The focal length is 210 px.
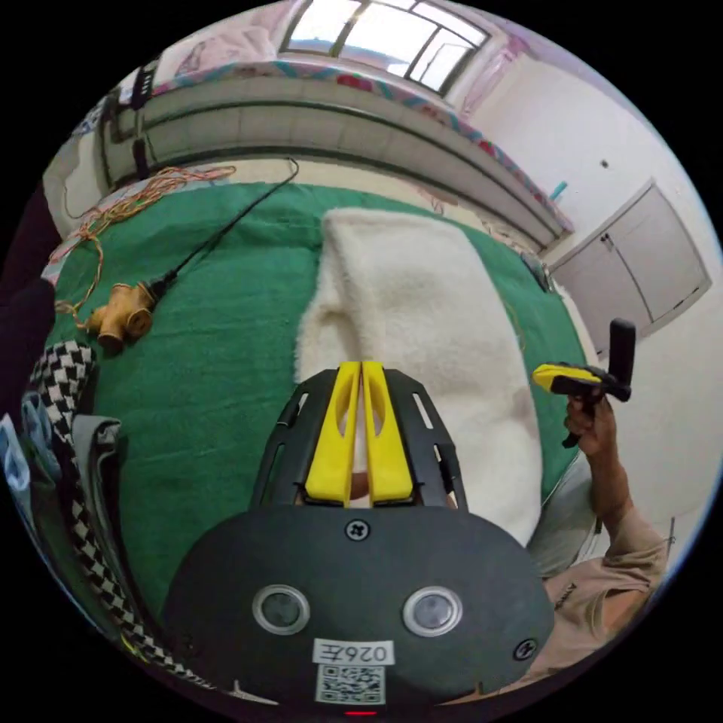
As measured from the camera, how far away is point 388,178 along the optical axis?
0.47 meters

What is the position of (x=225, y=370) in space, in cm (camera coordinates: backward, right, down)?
(-17.0, -12.8, 0.2)

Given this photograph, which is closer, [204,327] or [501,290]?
[204,327]

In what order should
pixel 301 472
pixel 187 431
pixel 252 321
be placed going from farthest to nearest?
pixel 252 321
pixel 187 431
pixel 301 472

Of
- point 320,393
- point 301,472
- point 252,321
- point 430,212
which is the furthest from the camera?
point 430,212

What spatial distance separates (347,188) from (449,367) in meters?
0.40

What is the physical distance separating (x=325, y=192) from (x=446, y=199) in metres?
0.50

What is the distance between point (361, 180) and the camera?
40.8 cm

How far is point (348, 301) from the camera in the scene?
7.89 inches

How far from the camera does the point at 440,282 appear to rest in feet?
0.72

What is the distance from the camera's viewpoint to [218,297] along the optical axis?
7.51 inches

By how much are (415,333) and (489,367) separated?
99 mm

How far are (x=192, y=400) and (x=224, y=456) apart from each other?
0.06 meters

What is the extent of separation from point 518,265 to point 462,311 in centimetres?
57.4

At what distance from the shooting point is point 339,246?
8.41 inches

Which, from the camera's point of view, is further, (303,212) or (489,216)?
(489,216)

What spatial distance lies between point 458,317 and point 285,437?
20.8cm

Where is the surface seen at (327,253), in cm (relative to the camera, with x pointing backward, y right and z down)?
(-22.6, -4.4, -13.5)

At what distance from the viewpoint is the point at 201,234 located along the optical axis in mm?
200

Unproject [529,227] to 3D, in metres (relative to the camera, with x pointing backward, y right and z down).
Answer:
(-1.237, 1.423, -1.209)

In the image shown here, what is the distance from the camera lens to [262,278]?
217mm

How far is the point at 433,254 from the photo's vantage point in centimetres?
23.8
